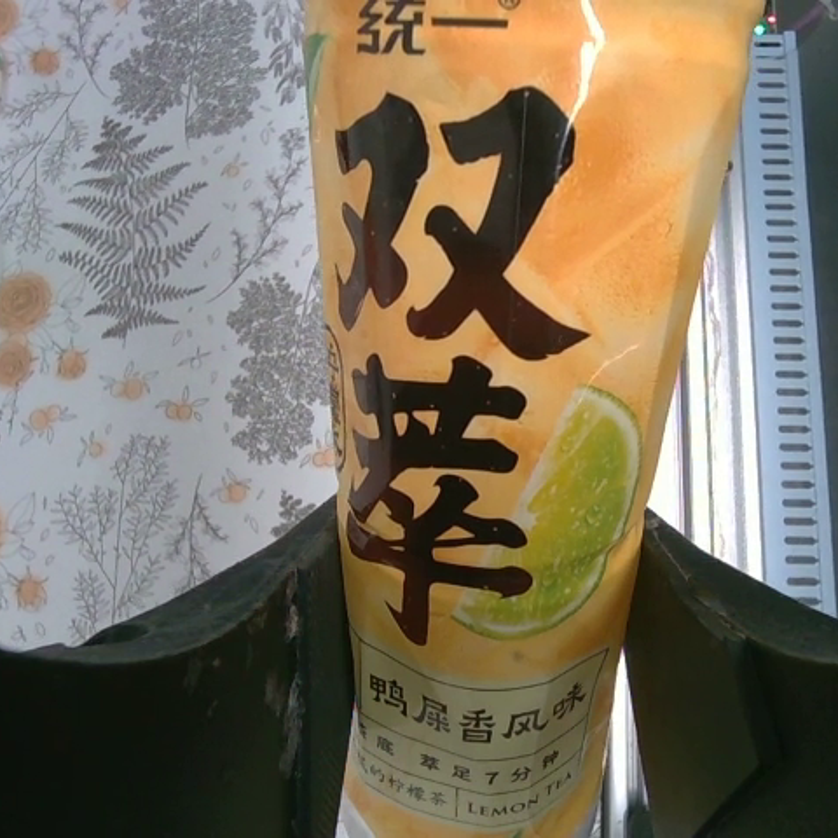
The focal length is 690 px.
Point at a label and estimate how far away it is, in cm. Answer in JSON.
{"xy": [480, 758], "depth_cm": 11.3}
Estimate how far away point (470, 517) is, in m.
0.09
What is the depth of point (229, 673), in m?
0.07
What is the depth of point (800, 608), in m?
0.09
